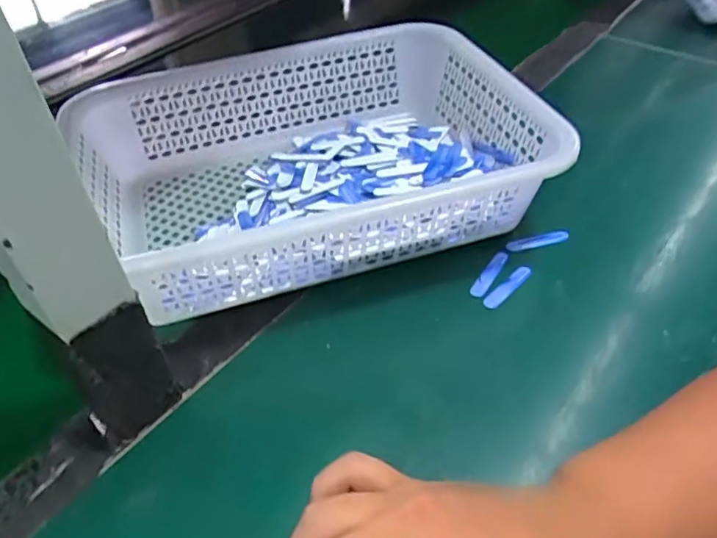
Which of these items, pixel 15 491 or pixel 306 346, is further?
pixel 306 346

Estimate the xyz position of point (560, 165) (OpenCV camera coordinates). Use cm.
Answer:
(13.6, -7.0, 38.8)

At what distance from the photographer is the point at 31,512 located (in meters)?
0.312

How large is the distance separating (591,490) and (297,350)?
215 mm

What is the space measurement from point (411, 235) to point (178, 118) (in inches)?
10.44

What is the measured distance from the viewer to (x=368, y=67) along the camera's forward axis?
1.850 feet

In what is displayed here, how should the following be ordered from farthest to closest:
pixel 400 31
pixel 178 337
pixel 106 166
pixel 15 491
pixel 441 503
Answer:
pixel 400 31 > pixel 106 166 > pixel 178 337 > pixel 15 491 > pixel 441 503

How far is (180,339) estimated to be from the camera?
38.5 cm

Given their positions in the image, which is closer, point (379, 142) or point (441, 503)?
point (441, 503)

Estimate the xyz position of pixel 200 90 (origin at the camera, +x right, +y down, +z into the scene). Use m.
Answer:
(-0.145, -0.164, 0.526)

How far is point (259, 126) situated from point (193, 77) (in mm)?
74

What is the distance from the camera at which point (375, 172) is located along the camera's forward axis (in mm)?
494

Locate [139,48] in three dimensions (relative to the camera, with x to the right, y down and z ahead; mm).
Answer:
(-280, -282, 735)

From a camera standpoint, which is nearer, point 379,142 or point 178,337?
point 178,337

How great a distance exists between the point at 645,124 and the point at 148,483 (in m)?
0.838

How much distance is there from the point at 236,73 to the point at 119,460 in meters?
0.350

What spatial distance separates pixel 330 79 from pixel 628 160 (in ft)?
1.990

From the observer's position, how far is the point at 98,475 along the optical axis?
325 mm

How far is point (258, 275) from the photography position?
0.385 metres

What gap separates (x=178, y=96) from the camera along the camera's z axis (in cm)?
52.3

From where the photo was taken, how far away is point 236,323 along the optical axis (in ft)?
1.316

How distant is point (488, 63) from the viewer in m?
0.489

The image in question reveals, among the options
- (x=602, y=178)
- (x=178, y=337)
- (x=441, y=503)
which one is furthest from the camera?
(x=602, y=178)
